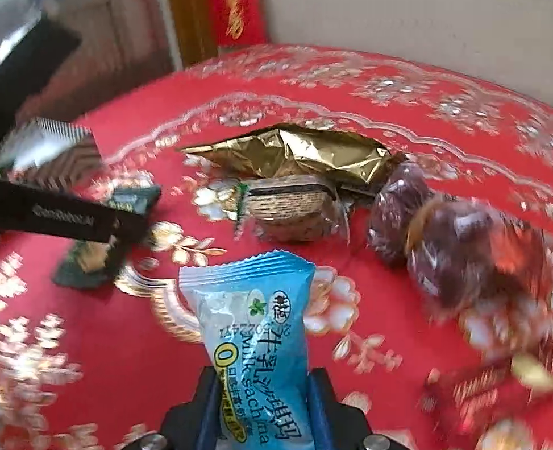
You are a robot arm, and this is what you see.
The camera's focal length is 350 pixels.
Could you tell me how far apart the light blue milk sachima packet at (254,351) and the small red candy at (479,391) really are?
Answer: 102 mm
Could you estimate how far the small red candy at (479,391) is from the camera?
Answer: 120 mm, roughly.
From where this photo was taken, how far away is the light blue milk sachima packet at (254,351)?
Answer: Estimated at 102 mm.
Depth reading at pixel (133,160)?
Answer: The camera is 328 mm from pixel (133,160).
Measure pixel (251,134) to pixel (340,428), straight line.
Answer: 220 mm or so.
distance pixel (480,387) and pixel (524,180)
Answer: I get 218 mm.
